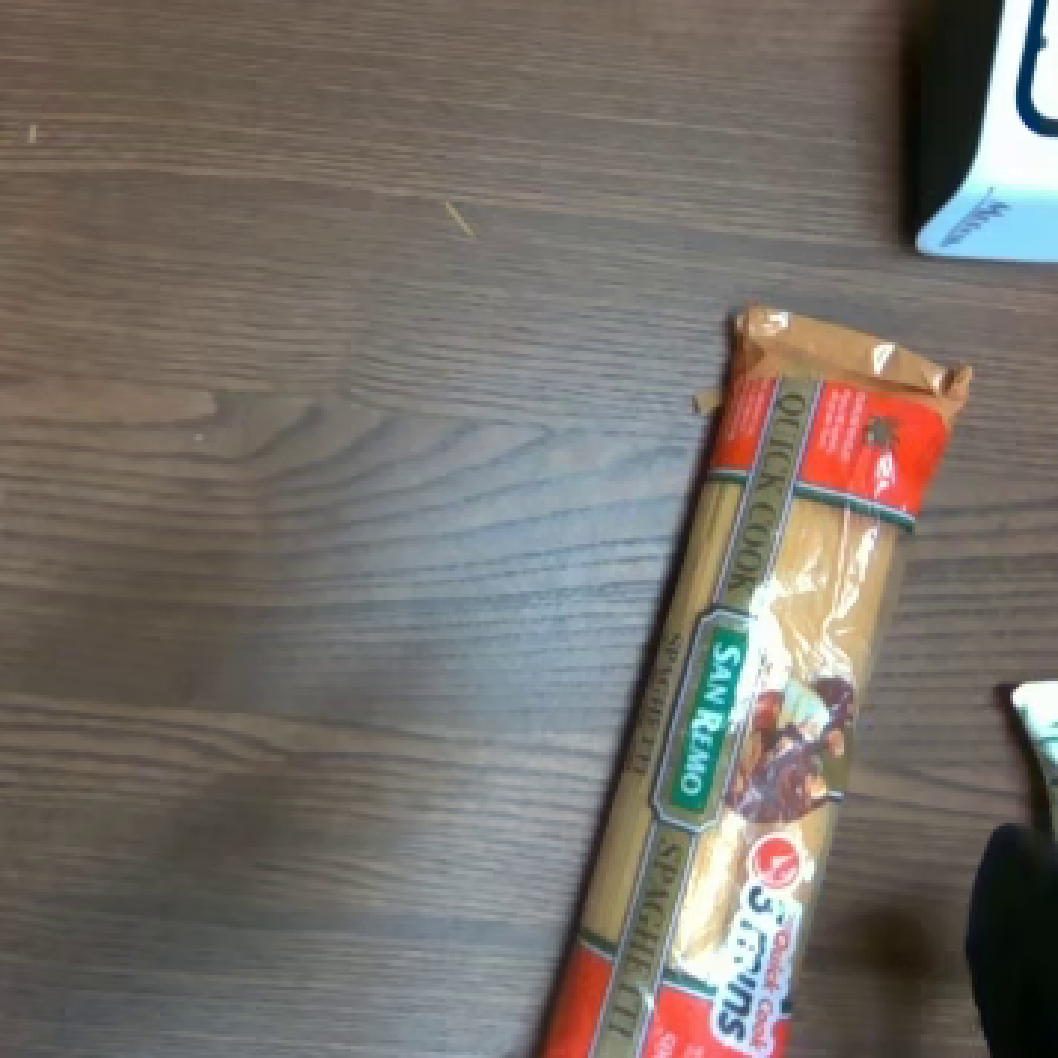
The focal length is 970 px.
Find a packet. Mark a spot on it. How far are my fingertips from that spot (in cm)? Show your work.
Where the fingertips would meet: at (441, 879), depth ≈ 9.5 cm
Packet: at (839, 402), depth ≈ 35.9 cm
Forward = object depth - fingertip depth = 35.9 - 9.5 = 26.4 cm
Right of the fingertips ≈ 14.6 cm
Down from the fingertips ≈ -8.4 cm
Straight-line distance = √(forward² + right² + down²) = √(26.4² + 14.6² + (-8.4)²) = 31.3 cm
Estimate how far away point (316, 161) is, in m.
0.394
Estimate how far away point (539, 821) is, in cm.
37.8
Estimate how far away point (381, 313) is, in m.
0.391
